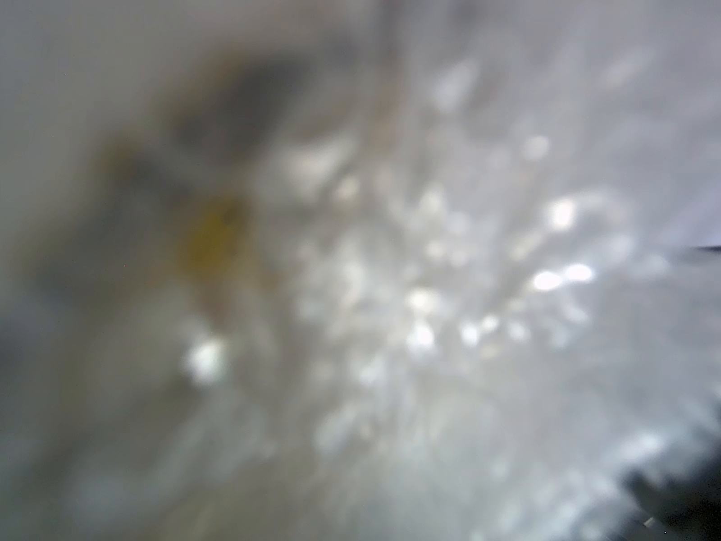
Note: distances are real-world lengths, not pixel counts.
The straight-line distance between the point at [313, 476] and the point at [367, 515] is 34 mm.
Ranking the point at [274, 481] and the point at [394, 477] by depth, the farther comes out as the point at [394, 477].
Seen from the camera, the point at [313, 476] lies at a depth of 91 mm.
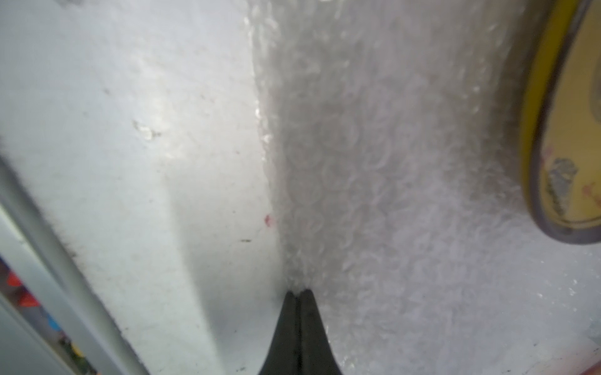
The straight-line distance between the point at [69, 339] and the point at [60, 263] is 38 mm.
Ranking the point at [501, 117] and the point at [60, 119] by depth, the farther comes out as the point at [501, 117].
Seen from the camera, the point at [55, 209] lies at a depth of 62 mm.
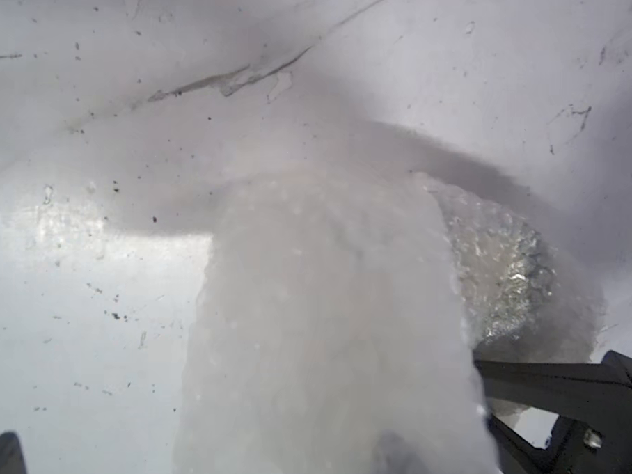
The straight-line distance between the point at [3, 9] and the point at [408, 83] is 137 mm.
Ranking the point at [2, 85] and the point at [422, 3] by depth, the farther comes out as the point at [422, 3].
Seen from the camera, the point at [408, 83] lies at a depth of 181 mm.
